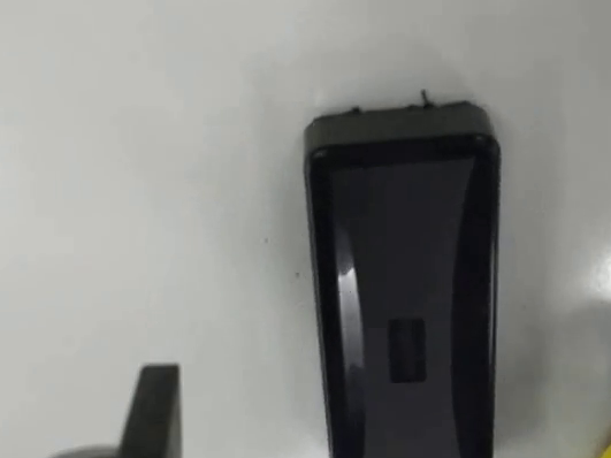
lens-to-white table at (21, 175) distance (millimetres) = 244
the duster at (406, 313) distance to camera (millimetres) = 231
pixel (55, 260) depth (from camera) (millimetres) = 255
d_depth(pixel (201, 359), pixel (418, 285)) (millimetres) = 42
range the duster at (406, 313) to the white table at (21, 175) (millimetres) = 118
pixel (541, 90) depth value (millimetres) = 231
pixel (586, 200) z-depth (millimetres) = 243
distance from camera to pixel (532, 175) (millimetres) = 240
